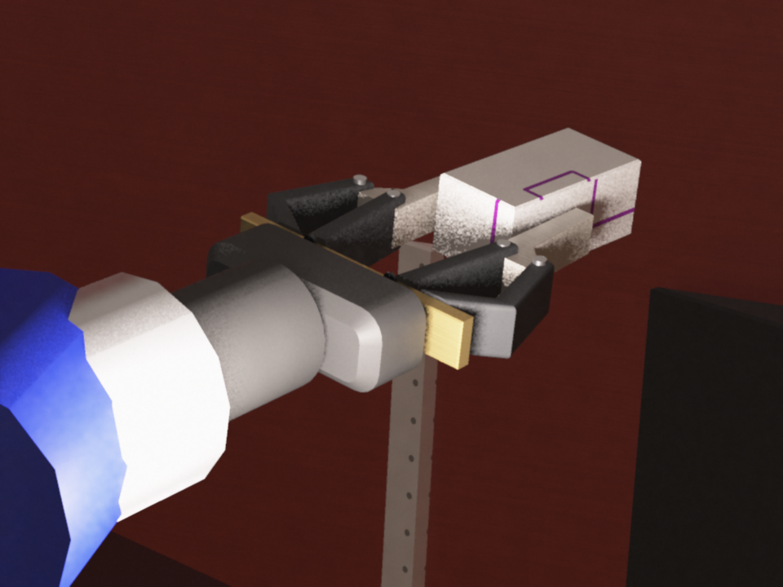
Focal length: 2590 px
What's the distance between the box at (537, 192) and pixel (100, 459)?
~0.8 ft
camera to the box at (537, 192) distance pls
~2.9 ft
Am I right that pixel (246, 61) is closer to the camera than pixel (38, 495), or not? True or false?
false
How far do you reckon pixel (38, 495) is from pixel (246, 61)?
~8.7 ft
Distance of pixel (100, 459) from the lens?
~2.3 ft
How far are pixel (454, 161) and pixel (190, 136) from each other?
~1.2 ft
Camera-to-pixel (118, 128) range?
~11.1 ft
